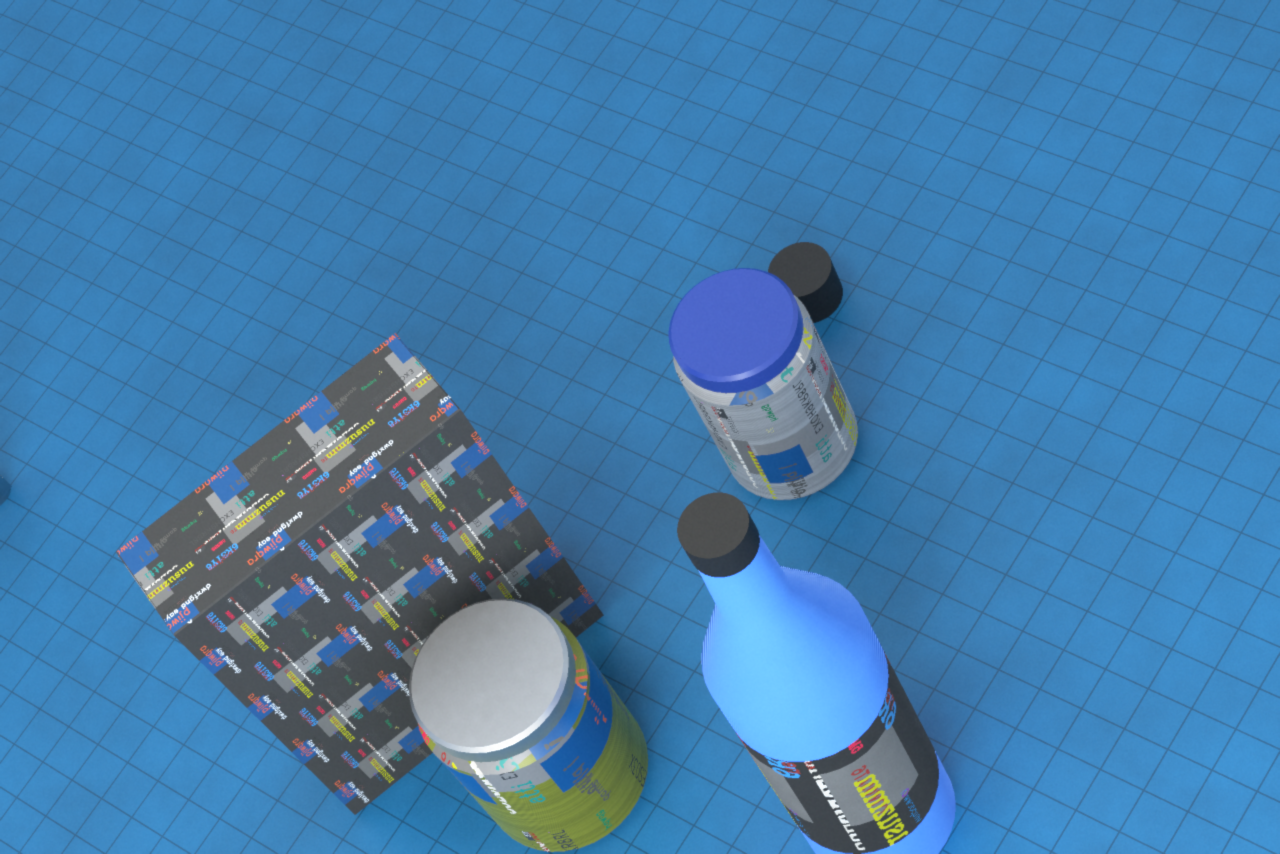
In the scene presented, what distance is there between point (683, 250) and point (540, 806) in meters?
0.37

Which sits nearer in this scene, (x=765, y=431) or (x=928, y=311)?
(x=765, y=431)

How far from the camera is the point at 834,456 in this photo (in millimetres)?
1395

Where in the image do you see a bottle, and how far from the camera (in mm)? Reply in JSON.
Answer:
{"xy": [813, 695], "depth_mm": 1131}

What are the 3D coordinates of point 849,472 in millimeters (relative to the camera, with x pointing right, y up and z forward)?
(112, -24, 1415)

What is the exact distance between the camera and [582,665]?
1.28 metres

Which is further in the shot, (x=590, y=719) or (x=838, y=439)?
(x=838, y=439)

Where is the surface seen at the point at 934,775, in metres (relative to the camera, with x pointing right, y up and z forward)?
(0.139, -0.165, 1.258)

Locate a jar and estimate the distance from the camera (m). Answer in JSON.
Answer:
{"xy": [762, 383], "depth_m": 1.322}

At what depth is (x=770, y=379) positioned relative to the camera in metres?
1.32

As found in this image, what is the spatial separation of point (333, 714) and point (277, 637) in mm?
81

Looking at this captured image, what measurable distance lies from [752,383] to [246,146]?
48.6 cm

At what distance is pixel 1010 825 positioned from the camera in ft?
4.22

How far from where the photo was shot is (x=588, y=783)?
1.30 meters

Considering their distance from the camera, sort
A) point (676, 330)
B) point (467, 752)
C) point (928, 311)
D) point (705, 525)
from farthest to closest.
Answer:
point (928, 311) > point (676, 330) > point (467, 752) > point (705, 525)

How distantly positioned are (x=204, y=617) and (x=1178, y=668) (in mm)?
472

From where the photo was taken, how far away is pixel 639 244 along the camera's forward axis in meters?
1.53

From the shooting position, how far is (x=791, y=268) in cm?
145.9

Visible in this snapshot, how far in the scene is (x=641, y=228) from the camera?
5.053 ft
